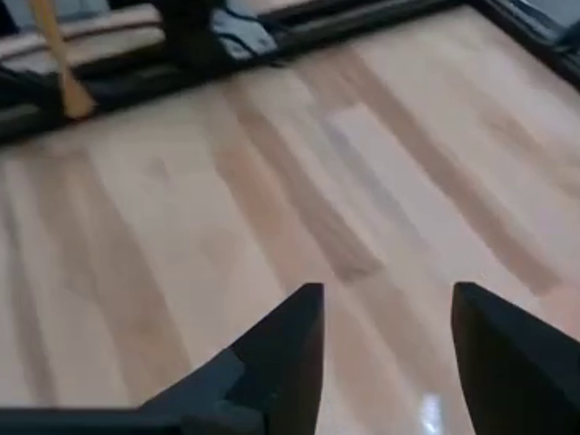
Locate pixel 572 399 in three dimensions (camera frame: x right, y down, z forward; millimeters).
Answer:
(33, 21, 58)

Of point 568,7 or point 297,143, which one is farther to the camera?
point 568,7

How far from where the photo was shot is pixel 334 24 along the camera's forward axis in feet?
2.067

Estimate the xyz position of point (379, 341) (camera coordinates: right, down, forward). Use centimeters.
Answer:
(6.9, 9.5, 39.2)

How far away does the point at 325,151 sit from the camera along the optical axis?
1.702 ft

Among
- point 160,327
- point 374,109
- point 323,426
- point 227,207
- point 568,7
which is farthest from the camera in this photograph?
point 568,7

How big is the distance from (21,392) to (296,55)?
440 mm

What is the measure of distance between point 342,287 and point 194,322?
12.0cm

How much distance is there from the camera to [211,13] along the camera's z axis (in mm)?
540

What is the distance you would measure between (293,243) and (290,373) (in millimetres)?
382

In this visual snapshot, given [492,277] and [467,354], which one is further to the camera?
[492,277]

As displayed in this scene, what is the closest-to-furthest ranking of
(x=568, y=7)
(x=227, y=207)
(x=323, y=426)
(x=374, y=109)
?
(x=323, y=426)
(x=227, y=207)
(x=374, y=109)
(x=568, y=7)

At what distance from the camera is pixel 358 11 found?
0.652m

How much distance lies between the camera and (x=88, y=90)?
54.9cm

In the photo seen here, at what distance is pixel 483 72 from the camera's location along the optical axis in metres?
0.588

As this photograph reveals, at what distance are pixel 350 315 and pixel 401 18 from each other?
0.422 metres

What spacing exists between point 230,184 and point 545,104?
0.355m

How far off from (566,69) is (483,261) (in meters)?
0.293

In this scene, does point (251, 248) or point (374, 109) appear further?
point (374, 109)

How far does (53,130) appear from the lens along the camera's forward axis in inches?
21.73

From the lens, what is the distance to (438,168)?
499mm

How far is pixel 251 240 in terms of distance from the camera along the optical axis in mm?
457

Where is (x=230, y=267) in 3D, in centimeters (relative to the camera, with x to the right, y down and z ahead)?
(-4.8, 4.2, 44.0)
